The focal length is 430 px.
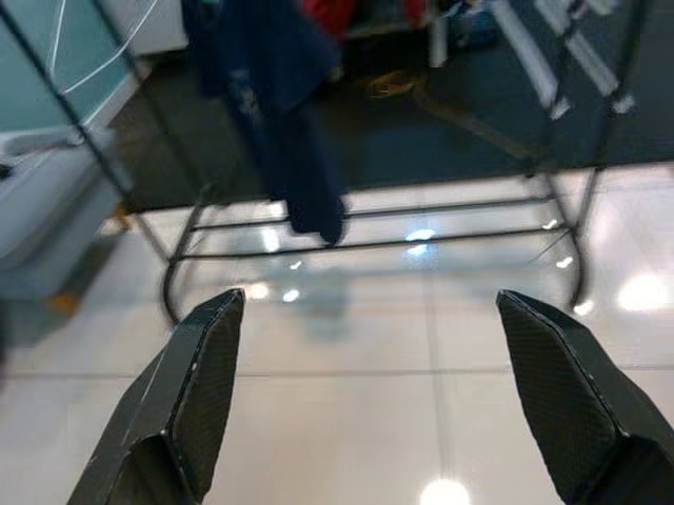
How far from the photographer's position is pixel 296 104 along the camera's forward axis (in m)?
0.65

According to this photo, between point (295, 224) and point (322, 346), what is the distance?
10.73 inches

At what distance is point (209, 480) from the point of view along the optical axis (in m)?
0.08

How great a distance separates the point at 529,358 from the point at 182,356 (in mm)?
74

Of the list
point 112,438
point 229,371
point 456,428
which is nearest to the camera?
point 112,438

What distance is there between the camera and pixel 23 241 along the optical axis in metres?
0.94

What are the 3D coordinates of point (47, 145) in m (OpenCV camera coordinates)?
(-0.709, -0.236, 1.044)

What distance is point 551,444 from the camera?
82mm

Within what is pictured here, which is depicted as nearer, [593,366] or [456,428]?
[593,366]

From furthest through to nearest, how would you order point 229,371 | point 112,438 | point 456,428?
point 456,428 > point 229,371 > point 112,438

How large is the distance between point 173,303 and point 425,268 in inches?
24.59

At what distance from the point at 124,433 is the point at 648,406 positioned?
0.08 meters

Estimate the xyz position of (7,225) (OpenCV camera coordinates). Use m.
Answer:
(-0.691, -0.033, 0.892)

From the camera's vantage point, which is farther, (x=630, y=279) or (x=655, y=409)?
(x=630, y=279)

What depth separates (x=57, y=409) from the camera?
2.913 feet

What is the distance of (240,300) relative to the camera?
110mm

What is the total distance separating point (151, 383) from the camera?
0.07 m

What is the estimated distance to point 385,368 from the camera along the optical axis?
2.836 feet

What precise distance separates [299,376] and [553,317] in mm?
845

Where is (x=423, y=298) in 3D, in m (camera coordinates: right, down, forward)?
(0.195, 0.126, 0.957)

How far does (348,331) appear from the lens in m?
0.93

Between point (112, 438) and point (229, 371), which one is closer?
point (112, 438)

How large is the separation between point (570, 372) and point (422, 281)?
3.038 feet
